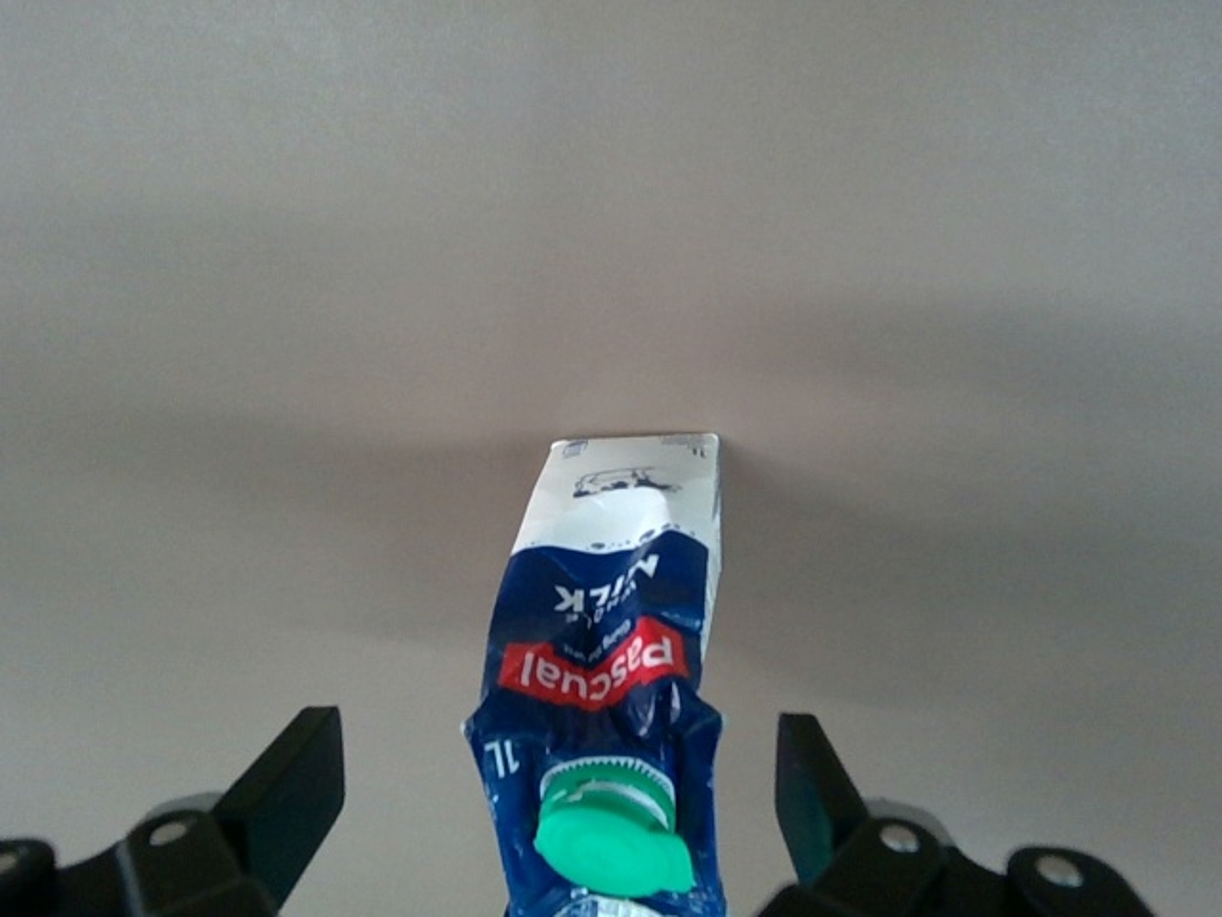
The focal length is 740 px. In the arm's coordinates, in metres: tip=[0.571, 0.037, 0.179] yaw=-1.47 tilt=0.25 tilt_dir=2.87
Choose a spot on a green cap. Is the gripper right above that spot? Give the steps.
Green cap: pixel (608, 839)
Where the gripper would land: (566, 730)
Error right in the picture ≈ 0.011 m
Error up in the picture ≈ -0.015 m
Picture right, in the arm's axes = (cos(yaw), sin(yaw)) = (cos(-1.47), sin(-1.47)) = (0.101, -0.995)
Picture up, in the arm's axes = (-sin(yaw), cos(yaw)) = (0.995, 0.101)
Move = error right * picture right + error up * picture up = 0.011 * (0.101, -0.995) + (-0.015) * (0.995, 0.101) = (-0.014, -0.012) m
New position = tip + move = (0.571, 0.037) + (-0.014, -0.012) = (0.557, 0.025) m
Distance to move = sqrt((-0.014)^2 + (-0.012)^2) = 0.018 m
Lined up (within 0.02 m)? 0.018 < 0.02, so yes
